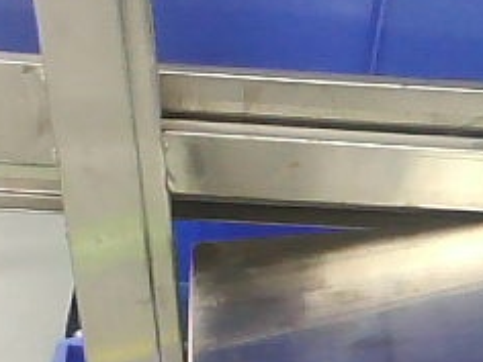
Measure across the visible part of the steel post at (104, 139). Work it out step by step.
Physical span ~ 6.2 cm
Edges: (55, 145), (161, 133)
Apparent span = sqrt((161 - 55)**2 + (145 - 133)**2) = 107 px
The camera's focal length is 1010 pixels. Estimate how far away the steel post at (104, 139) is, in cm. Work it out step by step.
Distance from the camera = focal length * physical span / apparent span = 1010 * 6.2 / 107 = 58.5 cm
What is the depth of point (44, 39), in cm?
56.4
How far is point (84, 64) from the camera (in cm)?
56.9
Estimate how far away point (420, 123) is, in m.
0.641
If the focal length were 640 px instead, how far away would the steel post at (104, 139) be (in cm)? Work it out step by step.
Distance from the camera = focal length * physical span / apparent span = 640 * 6.2 / 107 = 37.1 cm
